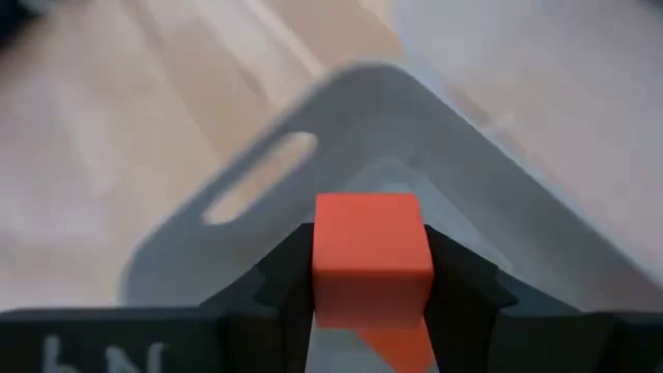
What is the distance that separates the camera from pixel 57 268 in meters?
0.24

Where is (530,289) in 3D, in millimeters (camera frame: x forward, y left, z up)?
(66, -40, -21)

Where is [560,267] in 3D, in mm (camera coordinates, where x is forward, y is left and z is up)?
(156, -108, -39)

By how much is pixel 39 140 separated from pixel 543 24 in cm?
38.2

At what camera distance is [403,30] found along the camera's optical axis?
0.708 feet

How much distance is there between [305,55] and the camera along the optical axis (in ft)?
0.76

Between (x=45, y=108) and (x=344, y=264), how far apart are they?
1.101ft

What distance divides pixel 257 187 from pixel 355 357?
112mm

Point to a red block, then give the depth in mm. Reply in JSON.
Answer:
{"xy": [370, 259], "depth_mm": 86}

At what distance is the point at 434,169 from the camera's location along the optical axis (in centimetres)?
18.3

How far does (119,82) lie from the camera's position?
0.27m

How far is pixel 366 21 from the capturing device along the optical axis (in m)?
0.23

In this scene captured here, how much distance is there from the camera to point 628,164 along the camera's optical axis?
162 millimetres

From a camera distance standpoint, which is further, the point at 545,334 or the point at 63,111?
the point at 63,111

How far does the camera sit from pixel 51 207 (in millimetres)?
256

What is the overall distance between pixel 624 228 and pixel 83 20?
43.4 centimetres

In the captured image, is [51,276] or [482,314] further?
[51,276]
